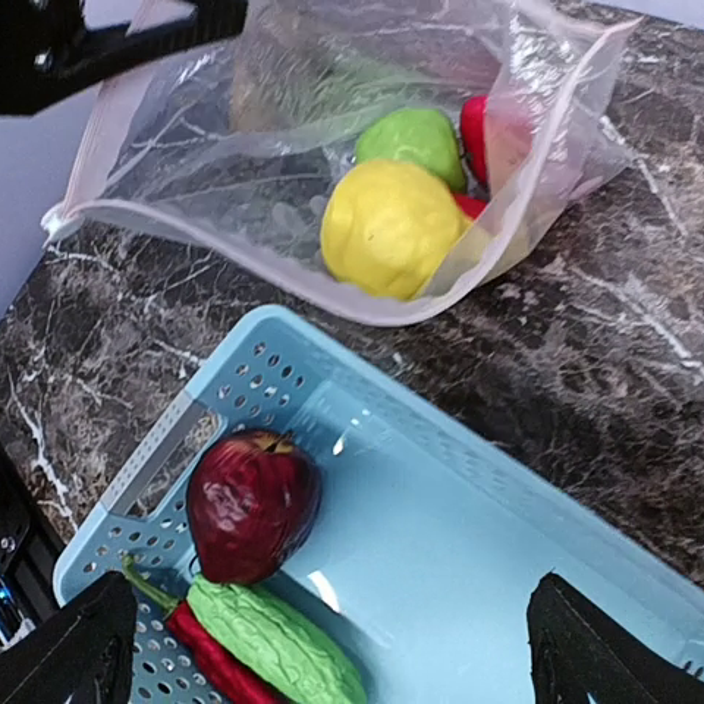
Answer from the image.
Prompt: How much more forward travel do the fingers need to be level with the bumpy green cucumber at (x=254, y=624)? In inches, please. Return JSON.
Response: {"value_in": 3.4}

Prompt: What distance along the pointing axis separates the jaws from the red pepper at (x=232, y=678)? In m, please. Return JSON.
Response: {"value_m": 0.075}

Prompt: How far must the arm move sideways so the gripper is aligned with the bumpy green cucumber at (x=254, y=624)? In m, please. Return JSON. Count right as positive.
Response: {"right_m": -0.040}

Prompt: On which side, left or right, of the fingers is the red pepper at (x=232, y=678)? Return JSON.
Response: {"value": "left"}

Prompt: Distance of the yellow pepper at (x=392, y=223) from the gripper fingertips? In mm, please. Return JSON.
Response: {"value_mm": 157}

